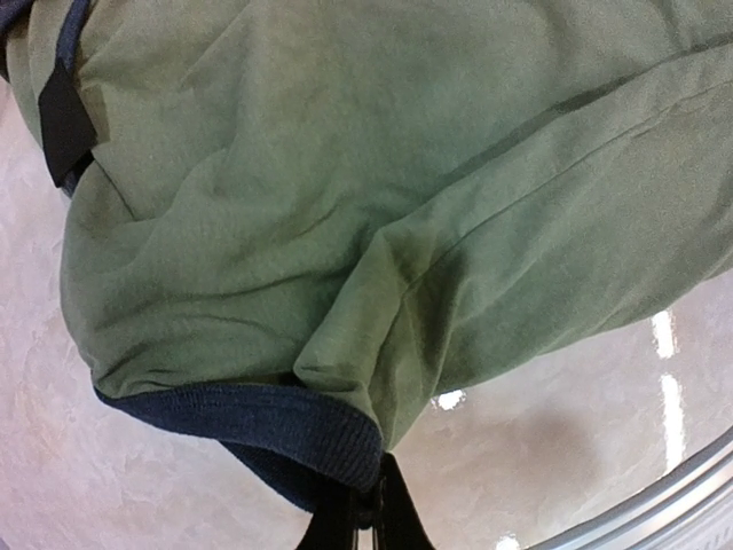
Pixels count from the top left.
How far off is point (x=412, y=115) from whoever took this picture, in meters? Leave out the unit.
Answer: 0.141
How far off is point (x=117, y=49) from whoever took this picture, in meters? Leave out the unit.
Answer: 0.138
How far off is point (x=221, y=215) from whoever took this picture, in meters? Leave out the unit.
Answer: 0.135
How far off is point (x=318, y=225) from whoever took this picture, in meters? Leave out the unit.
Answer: 0.144
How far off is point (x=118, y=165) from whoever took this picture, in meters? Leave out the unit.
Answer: 0.142
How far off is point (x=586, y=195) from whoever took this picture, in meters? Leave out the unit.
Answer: 0.134
